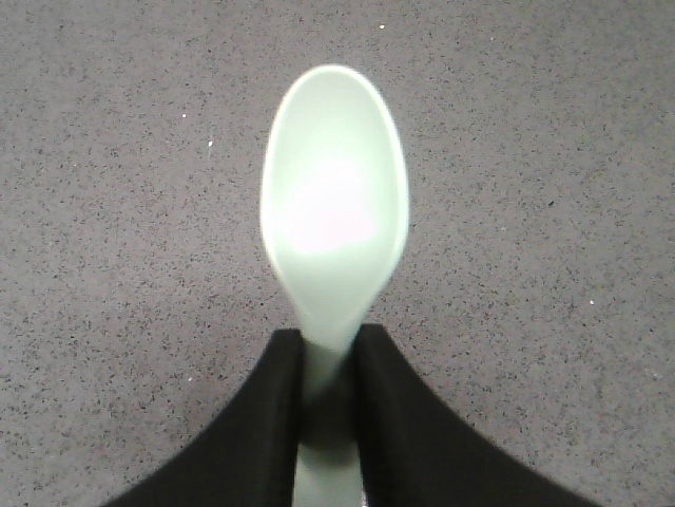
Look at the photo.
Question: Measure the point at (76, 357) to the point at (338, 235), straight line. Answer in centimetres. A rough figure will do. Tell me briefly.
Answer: 34 cm

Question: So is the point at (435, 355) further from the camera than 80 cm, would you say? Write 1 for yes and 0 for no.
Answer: 0

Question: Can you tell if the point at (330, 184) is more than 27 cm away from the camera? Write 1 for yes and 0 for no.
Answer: 0

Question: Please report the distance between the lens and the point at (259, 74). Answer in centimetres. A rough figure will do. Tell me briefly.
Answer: About 50 cm from the camera.

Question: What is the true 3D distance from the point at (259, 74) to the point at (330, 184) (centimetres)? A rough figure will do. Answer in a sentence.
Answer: It's about 42 cm.

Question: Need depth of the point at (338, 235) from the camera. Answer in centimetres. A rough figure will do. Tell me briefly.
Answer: Close to 11 cm.

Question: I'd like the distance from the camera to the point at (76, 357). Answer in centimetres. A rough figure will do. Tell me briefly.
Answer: Close to 38 cm.

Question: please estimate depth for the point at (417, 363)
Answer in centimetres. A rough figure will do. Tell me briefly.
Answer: Estimated at 40 cm.

